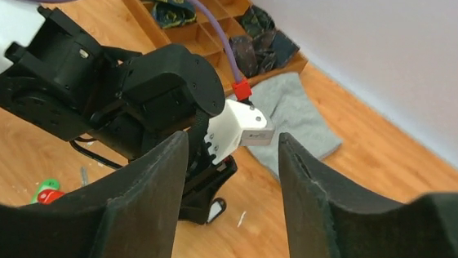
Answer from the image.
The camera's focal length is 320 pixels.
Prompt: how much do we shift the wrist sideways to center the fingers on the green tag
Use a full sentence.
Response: Lining my fingers up with the green tag takes a sideways move of 25.4 cm to the left.

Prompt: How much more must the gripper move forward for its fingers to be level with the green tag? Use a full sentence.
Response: Along the gripper's pointing direction, the green tag lies ahead of the fingertips by 10.2 cm.

